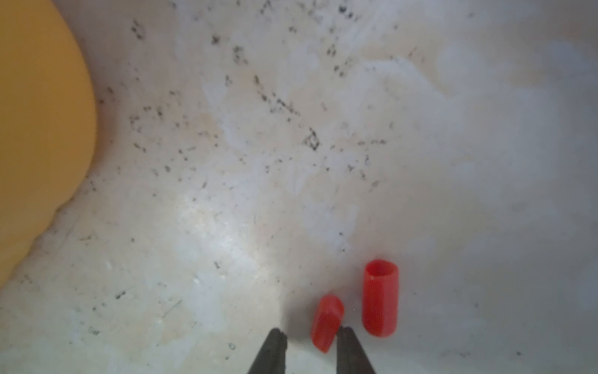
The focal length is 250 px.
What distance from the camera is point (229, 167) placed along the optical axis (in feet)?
0.29

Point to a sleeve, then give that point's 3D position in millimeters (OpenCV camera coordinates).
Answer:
(326, 321), at (10, 45, 91)

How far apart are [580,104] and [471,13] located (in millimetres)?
40

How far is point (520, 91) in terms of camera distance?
2.75 inches

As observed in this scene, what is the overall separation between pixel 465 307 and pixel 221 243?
92 mm

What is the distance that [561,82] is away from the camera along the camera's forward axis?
6.8 cm

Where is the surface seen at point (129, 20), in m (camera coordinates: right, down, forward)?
(-0.052, -0.047, 0.080)

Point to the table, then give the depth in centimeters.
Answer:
(464, 145), 7.6 centimeters

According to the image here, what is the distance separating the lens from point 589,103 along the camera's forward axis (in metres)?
0.07

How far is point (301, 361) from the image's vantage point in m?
0.10

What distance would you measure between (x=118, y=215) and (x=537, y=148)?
0.14m

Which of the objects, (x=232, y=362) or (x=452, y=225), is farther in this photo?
(x=232, y=362)

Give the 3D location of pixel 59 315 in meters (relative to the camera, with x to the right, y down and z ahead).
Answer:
(-0.105, 0.053, 0.117)

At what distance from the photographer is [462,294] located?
8.8 cm

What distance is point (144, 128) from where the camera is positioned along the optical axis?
8.8cm

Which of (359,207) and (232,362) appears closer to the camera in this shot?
(359,207)

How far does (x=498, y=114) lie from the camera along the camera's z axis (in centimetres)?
7.2

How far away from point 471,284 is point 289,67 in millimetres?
93
